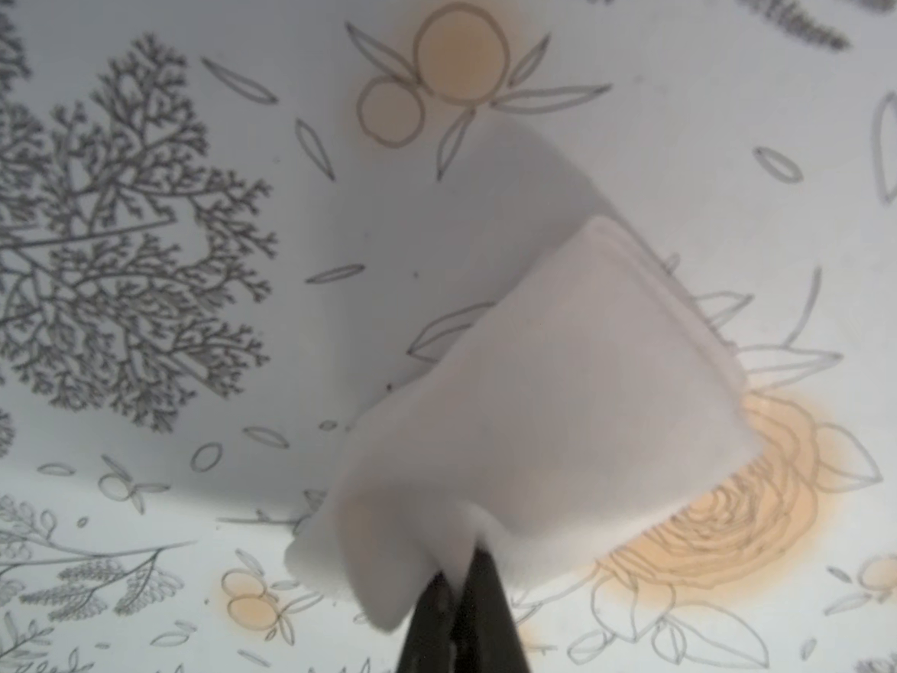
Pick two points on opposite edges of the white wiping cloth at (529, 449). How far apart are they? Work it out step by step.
Actual size ≈ 7.3 cm
Edges: (351, 589), (700, 317)
Apparent size = √((700 - 351)² + (589 - 317)²) = 442 px
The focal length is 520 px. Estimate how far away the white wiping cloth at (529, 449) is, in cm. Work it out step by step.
Depth = focal length × actual size / apparent size = 520 × 7.3 / 442 = 8.6 cm
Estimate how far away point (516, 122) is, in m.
0.067
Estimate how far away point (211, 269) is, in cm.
7.8
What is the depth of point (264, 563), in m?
0.101
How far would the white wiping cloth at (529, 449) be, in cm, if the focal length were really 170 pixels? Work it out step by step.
Depth = focal length × actual size / apparent size = 170 × 7.3 / 442 = 2.8 cm
